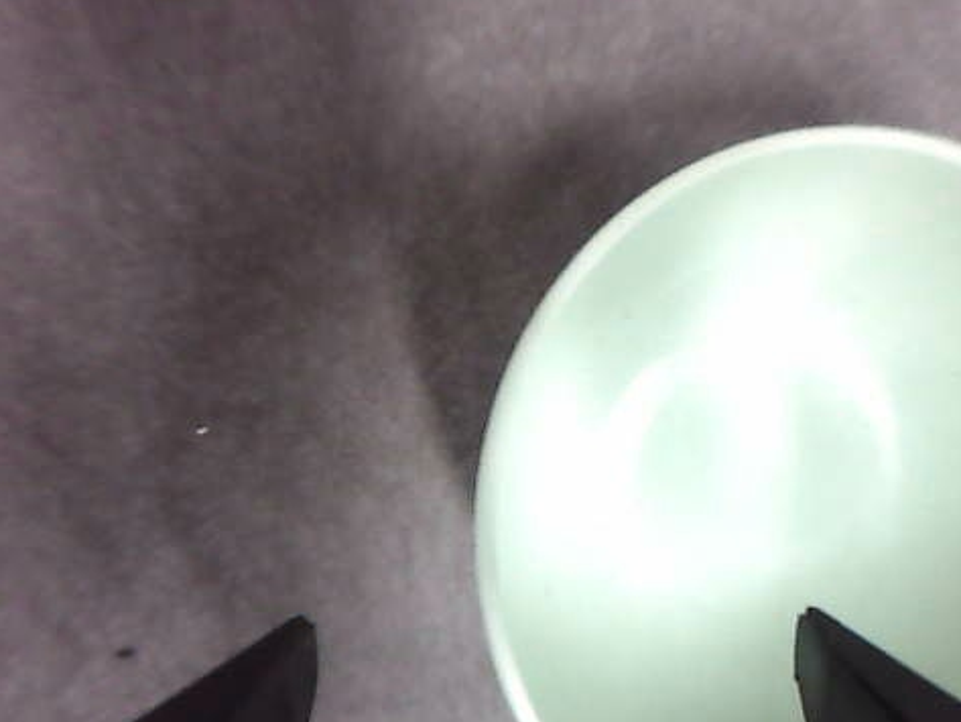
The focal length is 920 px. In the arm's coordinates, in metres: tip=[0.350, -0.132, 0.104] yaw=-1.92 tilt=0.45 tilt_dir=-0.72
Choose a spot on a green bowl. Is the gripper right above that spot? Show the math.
Green bowl: at (850, 377)
Spot straight below the gripper: (528, 601)
Offset right in the picture ≈ 0.077 m
Offset up in the picture ≈ 0.044 m
Picture right, in the arm's axes = (cos(yaw), sin(yaw)) = (cos(-1.92), sin(-1.92)) = (-0.342, -0.940)
Picture up, in the arm's axes = (-sin(yaw), cos(yaw)) = (0.940, -0.342)
Move = offset right × picture right + offset up × picture up = 0.077 × (-0.342, -0.940) + 0.044 × (0.940, -0.342) = (0.015, -0.087) m
Goal = tip + move = (0.350, -0.132) + (0.015, -0.087) = (0.365, -0.219) m
Distance to move = √(0.015² + (-0.087)²) = 0.088 m
Lined up (within 0.02 m)? 0.088 ≥ 0.02, so no
